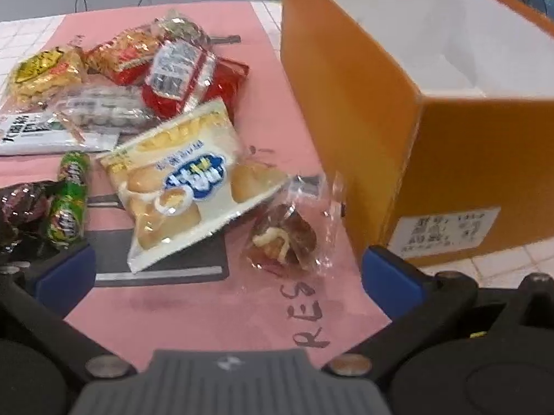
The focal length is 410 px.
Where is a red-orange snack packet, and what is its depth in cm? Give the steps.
Location: (188, 75)
Opposite edges: (148, 71), (235, 100)
Size in the image = √((235 - 148)² + (100 - 71)²) = 92 px
Real size ≈ 8.0 cm
Depth = focal length × real size / size in the image = 410 × 8.0 / 92 = 35.7 cm
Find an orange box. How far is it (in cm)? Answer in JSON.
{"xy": [473, 127], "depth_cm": 16.6}
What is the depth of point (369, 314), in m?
0.210
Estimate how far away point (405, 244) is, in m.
0.214
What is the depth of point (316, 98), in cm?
32.0
